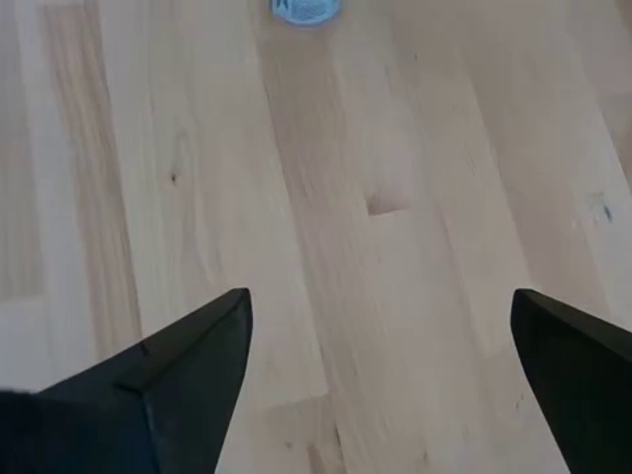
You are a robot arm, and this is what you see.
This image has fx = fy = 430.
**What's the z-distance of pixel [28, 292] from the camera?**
0.247 m

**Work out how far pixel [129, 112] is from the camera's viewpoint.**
0.271 m

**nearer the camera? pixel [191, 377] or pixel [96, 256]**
Pixel [191, 377]

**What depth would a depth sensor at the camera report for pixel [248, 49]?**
0.285 m

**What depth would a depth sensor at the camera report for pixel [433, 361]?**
0.250 m

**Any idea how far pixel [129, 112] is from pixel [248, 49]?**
0.085 m

